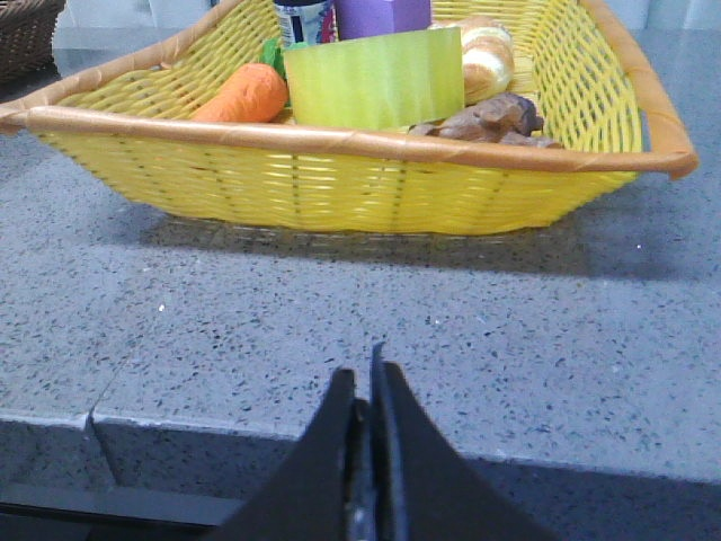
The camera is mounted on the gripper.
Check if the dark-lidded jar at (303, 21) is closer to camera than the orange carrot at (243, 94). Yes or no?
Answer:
no
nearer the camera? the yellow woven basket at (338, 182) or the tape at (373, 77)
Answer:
yellow woven basket
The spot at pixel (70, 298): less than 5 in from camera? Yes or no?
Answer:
no
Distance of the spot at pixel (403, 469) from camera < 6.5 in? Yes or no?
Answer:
yes
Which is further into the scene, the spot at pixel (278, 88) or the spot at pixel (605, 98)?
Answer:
spot at pixel (278, 88)
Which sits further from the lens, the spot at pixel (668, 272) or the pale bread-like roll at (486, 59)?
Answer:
pale bread-like roll at (486, 59)
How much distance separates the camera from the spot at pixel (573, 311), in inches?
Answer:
9.0
